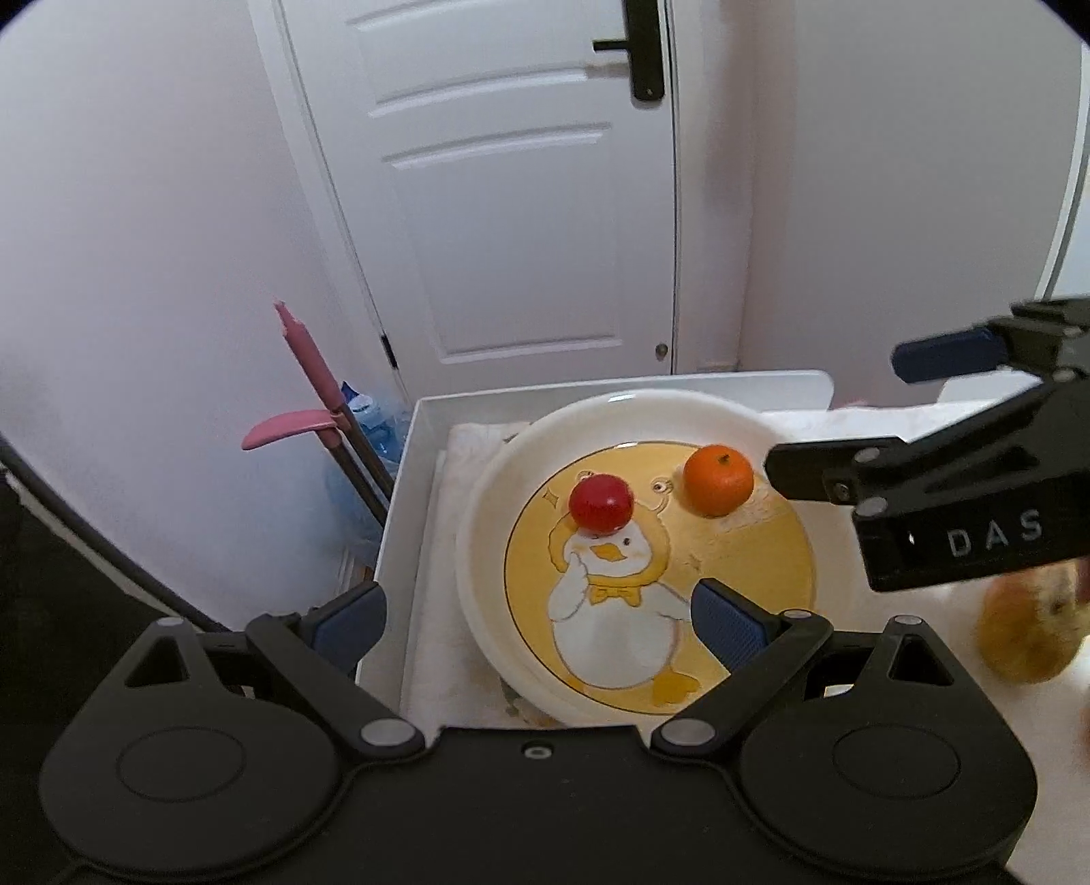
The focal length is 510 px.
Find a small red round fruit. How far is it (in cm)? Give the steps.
Pixel: (603, 502)
Endpoints: (573, 519), (630, 488)
Apparent size = √((630 − 573)² + (519 − 488)²) = 65 px
Physical size ≈ 3.3 cm
Depth = focal length × physical size ÷ apparent size = 510 × 3.3 ÷ 65 = 25.9 cm
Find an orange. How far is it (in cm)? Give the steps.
Pixel: (717, 471)
Endpoints: (719, 445), (719, 516)
Apparent size = 516 − 445 = 71 px
Physical size ≈ 3.7 cm
Depth = focal length × physical size ÷ apparent size = 510 × 3.7 ÷ 71 = 26.6 cm
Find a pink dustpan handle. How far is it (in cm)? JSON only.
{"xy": [285, 425], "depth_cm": 43.6}
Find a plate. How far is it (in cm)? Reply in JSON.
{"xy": [580, 619], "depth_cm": 23.5}
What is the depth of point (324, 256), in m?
1.046
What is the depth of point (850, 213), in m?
0.600
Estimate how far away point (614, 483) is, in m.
0.257
